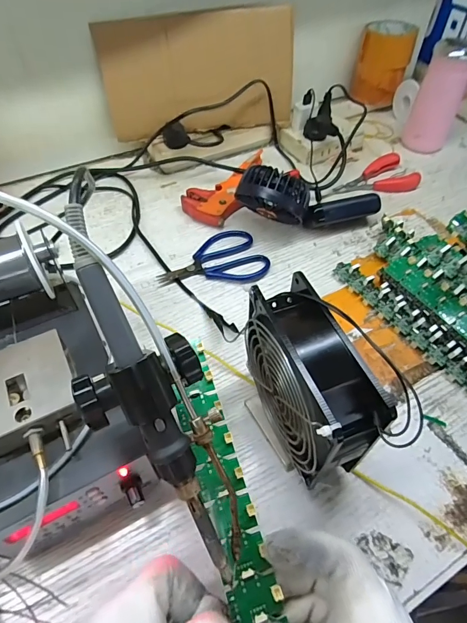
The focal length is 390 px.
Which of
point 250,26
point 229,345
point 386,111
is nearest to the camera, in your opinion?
point 229,345

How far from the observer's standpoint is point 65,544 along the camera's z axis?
11.30 inches

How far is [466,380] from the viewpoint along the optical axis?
359 mm

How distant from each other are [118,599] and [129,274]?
31.9cm

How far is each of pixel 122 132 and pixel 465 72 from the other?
477 millimetres

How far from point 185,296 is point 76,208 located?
0.788 ft

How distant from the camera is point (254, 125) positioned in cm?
58.7

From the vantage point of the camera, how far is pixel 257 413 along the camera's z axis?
339 millimetres

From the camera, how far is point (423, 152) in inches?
23.95

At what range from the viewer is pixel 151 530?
290 mm

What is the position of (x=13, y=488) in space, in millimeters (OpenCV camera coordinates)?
(-138, 111, 243)

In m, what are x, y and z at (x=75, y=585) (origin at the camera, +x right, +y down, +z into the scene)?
(-0.110, 0.191, 0.270)

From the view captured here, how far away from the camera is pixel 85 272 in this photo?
190 mm

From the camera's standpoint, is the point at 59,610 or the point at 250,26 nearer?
the point at 59,610

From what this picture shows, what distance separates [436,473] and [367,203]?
314 mm

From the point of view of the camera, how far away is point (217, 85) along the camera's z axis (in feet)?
1.804

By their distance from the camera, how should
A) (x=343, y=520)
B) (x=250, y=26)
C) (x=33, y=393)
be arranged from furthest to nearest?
(x=250, y=26) → (x=343, y=520) → (x=33, y=393)

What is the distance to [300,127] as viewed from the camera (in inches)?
22.95

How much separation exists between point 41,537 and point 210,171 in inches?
18.75

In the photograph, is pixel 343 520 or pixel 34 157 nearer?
pixel 343 520

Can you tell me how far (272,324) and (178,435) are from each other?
0.093 m

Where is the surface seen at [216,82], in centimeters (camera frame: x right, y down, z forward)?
(-2.4, -32.4, 54.8)

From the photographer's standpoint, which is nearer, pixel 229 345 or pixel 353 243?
pixel 229 345
